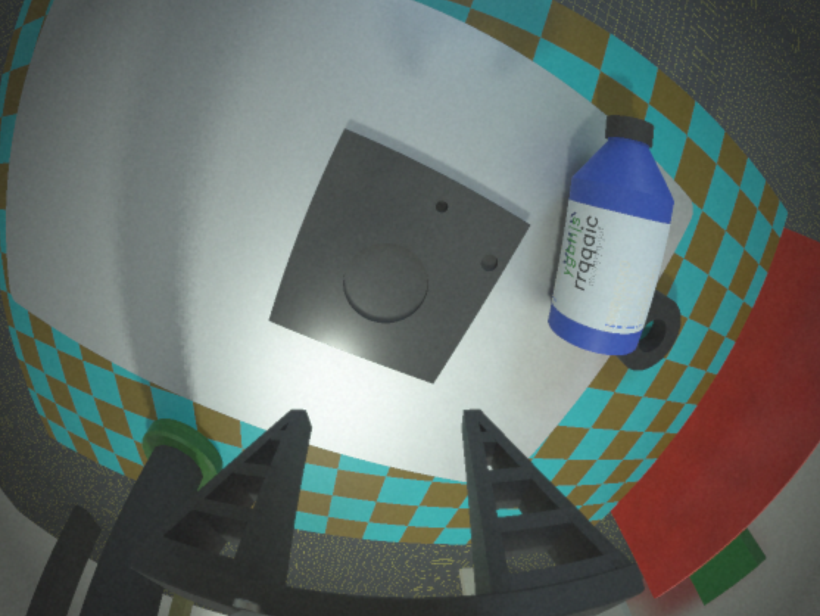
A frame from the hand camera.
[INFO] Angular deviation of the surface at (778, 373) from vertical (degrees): 0 degrees
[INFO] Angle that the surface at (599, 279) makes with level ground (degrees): 45 degrees
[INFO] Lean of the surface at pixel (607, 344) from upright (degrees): 71 degrees
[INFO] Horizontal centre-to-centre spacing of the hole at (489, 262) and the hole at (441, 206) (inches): 2in
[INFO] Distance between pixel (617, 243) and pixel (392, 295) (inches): 5in
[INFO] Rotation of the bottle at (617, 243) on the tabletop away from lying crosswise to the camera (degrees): 88 degrees
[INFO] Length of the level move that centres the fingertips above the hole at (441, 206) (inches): 2in
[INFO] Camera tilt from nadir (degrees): 25 degrees
